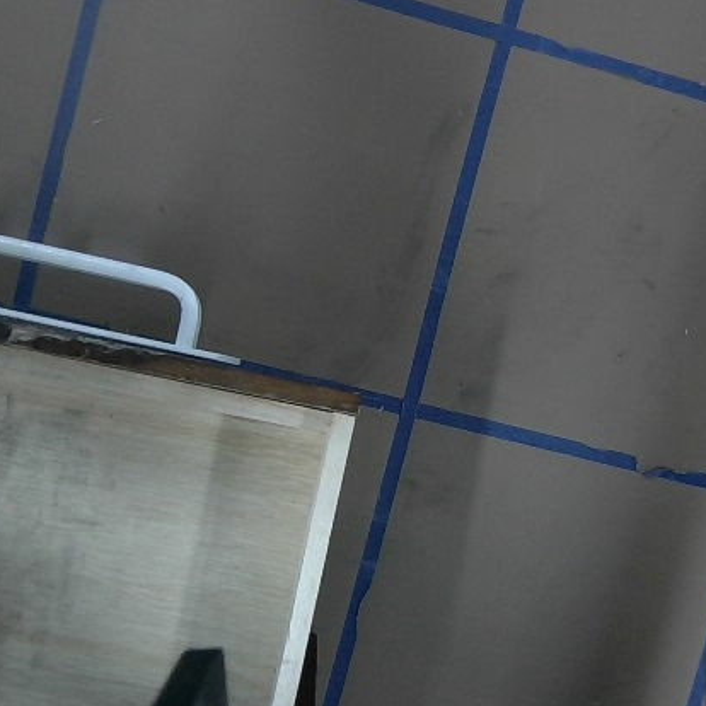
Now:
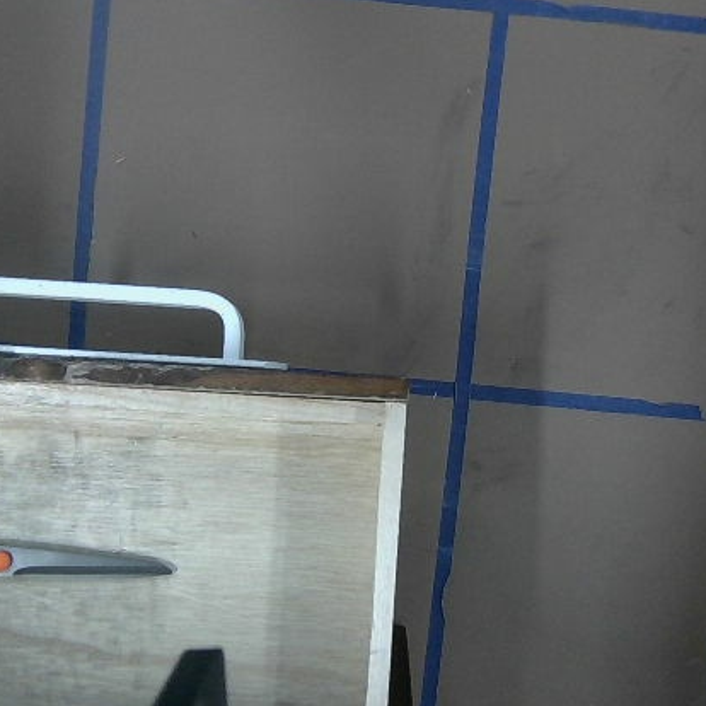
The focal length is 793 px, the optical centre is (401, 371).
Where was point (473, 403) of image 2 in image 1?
[417, 422]
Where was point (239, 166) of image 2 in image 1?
[219, 148]
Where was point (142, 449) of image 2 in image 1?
[75, 422]
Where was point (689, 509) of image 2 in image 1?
[611, 555]
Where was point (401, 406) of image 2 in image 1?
[350, 419]
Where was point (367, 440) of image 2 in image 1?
[309, 446]
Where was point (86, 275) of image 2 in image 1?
[42, 235]
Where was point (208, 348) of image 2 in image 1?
[160, 330]
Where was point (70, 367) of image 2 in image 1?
[15, 331]
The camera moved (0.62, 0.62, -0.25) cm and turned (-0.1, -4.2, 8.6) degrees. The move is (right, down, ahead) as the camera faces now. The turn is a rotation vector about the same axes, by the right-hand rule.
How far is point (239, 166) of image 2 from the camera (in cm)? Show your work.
Same point in image 1: (219, 148)
Lens distortion: small
Corrected for the turn = (219, 148) rotated by (0.1, 4.2, -8.6) degrees = (248, 175)
Shift in x = 248 − 239 = 9 px, too small to triangulate
Depth by eye ≈ 48.5 cm
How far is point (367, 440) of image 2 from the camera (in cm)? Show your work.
Same point in image 1: (309, 446)
Lens distortion: small
Corrected for the turn = (309, 446) rotated by (0.1, 4.2, -8.6) degrees = (379, 453)
Shift in y = 453 − 440 = 13 px
Pixels from centre = 453 − 371 = 82 px
Depth = (focal length × move down − pixels from centre × move ahead) ÷ shift = (793 × 0.62 − 82 × (-0.25)) ÷ 13 = (491.66 − (-20.5)) ÷ 13 = 512.16 ÷ 13 = 39.4 cm
